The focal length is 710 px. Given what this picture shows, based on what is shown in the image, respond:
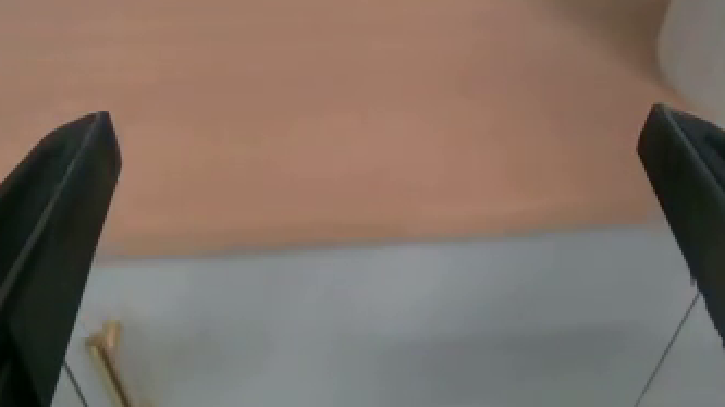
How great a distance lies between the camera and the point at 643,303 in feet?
1.481

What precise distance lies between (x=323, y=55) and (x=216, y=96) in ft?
0.249

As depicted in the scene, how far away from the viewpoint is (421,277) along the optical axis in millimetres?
401

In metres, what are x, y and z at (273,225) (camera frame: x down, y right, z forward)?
(0.010, -0.044, 0.349)

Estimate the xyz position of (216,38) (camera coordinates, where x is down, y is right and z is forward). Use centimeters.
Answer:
(-10.8, -9.5, 45.2)

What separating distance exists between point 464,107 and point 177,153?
0.167m

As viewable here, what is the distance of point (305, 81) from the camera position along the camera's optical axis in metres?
0.424

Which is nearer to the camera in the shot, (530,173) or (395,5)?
(530,173)

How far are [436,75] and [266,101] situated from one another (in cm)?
10.6

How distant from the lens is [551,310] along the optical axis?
1.470 ft

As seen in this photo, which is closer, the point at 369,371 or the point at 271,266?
the point at 271,266

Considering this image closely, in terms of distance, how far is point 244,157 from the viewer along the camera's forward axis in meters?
0.379

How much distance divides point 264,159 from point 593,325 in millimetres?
244

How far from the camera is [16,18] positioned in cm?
45.9

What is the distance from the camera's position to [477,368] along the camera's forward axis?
19.72 inches

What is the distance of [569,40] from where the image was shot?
46.4cm

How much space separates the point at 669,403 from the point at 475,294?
0.889 ft

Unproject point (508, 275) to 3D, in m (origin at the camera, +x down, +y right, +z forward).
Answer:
(0.041, 0.083, 0.411)

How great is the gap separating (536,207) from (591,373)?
0.217 metres

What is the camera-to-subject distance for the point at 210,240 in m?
0.339

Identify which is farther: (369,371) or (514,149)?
(369,371)
